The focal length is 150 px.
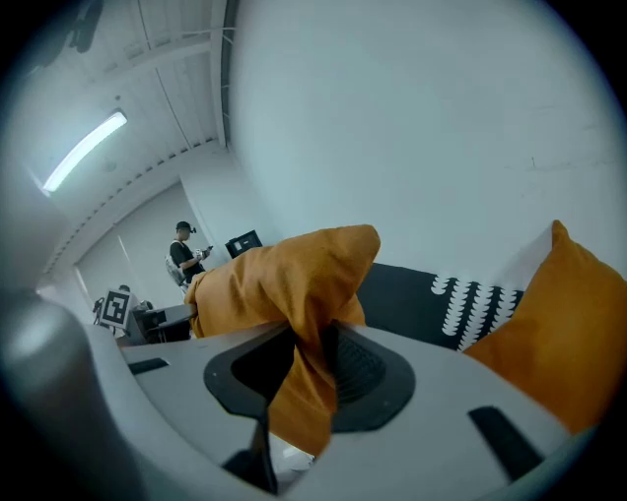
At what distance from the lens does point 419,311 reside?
365 mm

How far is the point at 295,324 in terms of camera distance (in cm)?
9.5

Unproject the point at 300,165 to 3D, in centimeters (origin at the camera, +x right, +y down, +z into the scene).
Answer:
(-8.0, -50.4, 81.7)

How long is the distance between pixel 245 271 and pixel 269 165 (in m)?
1.369

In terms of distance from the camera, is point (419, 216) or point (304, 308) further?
point (419, 216)

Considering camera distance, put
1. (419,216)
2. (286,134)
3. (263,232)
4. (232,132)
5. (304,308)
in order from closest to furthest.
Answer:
(304,308), (419,216), (286,134), (232,132), (263,232)

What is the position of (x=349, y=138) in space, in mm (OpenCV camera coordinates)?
(129, -406, 457)

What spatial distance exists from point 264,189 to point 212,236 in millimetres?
1354

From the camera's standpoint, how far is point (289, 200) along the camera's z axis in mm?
1211

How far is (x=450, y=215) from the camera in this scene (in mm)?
305

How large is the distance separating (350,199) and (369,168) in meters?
0.171

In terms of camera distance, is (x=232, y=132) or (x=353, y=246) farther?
(x=232, y=132)

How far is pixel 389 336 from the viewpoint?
75 millimetres

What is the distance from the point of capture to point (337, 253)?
0.330ft

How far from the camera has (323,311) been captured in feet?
0.318

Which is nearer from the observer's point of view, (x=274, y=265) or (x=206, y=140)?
(x=274, y=265)

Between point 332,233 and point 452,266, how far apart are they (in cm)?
46.9

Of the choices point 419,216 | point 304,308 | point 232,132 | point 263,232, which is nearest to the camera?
point 304,308

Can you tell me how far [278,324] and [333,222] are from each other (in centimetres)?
77.2

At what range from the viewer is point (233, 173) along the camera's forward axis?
2213 millimetres

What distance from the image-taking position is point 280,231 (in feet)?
6.678

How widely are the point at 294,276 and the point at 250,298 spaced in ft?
0.146

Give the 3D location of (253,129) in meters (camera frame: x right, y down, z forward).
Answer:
(-0.542, -1.097, 1.082)
